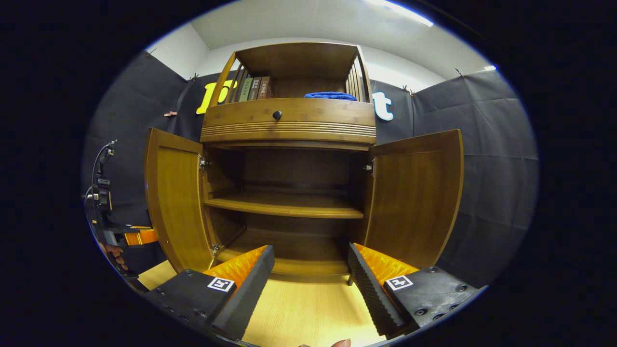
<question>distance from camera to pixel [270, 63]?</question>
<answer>53.5 cm.</answer>
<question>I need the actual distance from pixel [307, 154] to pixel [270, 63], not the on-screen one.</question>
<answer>57.1 cm.</answer>
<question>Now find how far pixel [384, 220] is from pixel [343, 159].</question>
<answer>48.5 cm.</answer>
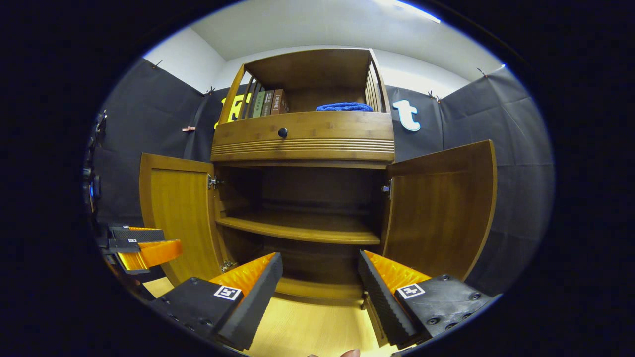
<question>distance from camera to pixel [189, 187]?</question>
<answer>31.3 cm.</answer>
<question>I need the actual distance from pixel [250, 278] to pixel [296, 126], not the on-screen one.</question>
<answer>36.7 cm.</answer>
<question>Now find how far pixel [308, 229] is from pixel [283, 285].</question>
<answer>30.0 cm.</answer>
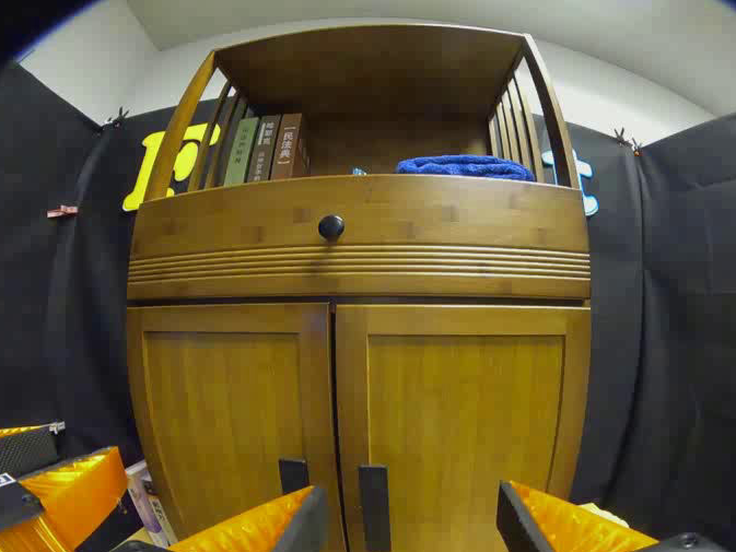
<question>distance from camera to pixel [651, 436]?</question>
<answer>69.1 cm.</answer>
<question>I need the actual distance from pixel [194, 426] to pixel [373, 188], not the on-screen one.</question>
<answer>36.6 cm.</answer>
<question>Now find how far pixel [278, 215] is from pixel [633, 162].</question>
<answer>128.9 cm.</answer>
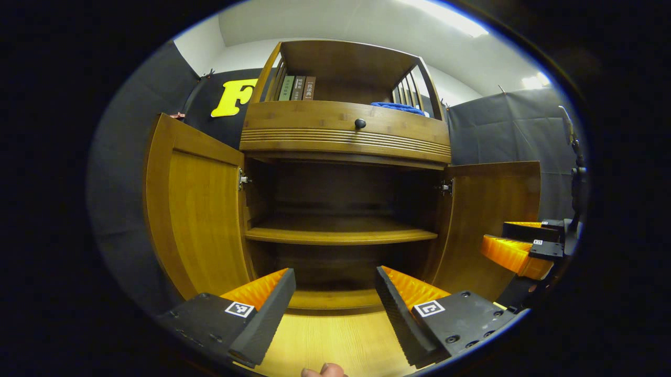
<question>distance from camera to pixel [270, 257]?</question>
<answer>59.3 cm.</answer>
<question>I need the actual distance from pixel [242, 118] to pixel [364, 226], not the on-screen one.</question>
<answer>82.8 cm.</answer>
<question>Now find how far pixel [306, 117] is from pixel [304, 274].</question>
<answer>67.8 cm.</answer>
